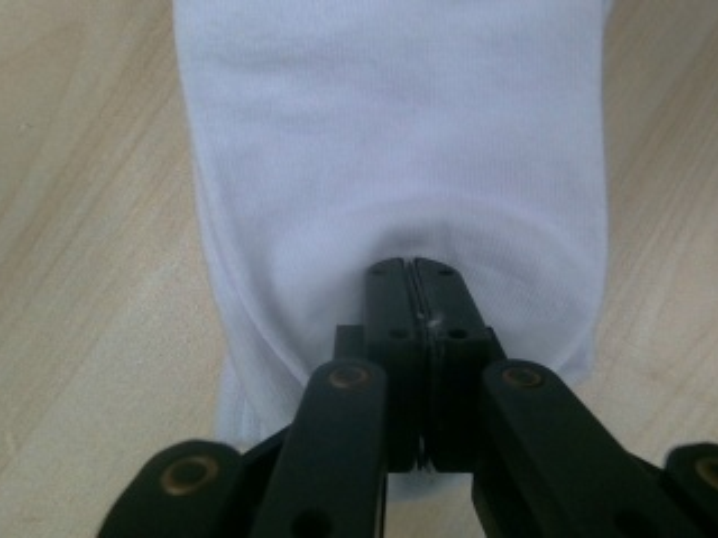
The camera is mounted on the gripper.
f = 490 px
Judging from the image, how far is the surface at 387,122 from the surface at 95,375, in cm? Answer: They're about 9 centimeters apart.
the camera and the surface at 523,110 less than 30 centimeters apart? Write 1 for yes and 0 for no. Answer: 1
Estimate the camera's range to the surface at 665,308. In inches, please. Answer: About 5 inches from the camera.
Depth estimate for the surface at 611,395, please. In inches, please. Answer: Around 5 inches.
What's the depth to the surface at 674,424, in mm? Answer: 126 millimeters, roughly.
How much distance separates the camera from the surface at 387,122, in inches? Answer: Somewhere near 4 inches.
